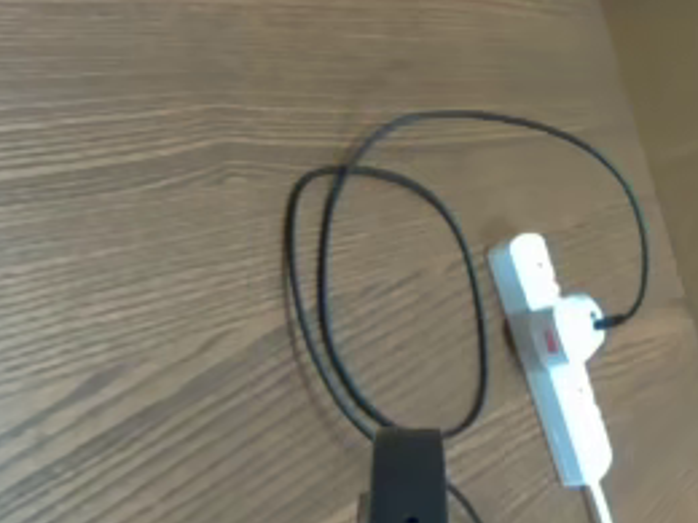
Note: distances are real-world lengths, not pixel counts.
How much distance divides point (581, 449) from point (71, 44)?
1.553 feet

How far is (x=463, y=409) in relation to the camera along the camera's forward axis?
2.017 ft

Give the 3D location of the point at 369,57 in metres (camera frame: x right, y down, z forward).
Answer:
(0.016, -0.145, 0.640)

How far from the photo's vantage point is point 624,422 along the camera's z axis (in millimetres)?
792

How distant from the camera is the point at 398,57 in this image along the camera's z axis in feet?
2.189

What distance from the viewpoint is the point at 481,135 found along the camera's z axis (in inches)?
28.78

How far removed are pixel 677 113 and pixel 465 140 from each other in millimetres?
388

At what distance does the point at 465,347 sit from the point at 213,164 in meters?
0.241

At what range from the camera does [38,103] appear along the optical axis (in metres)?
0.429

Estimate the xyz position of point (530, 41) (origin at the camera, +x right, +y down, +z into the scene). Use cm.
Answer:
(17.5, -21.0, 84.3)

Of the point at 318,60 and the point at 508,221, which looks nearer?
the point at 318,60

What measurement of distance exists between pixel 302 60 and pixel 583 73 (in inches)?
17.66

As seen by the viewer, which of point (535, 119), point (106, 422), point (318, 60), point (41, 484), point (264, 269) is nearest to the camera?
point (41, 484)

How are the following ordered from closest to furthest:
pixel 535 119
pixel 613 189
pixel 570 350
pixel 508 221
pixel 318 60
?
pixel 318 60, pixel 570 350, pixel 508 221, pixel 535 119, pixel 613 189

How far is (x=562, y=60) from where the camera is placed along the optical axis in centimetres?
89.3

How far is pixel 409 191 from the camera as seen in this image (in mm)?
634

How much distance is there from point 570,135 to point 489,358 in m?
0.295

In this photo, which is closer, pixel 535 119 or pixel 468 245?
pixel 468 245

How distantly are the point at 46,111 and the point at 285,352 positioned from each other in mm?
177

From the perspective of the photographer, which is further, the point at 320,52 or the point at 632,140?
the point at 632,140

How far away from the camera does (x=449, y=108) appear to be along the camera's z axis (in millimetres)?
701

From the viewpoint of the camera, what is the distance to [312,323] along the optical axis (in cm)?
52.5

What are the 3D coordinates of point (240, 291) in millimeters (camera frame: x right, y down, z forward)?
(-59, 17, 489)
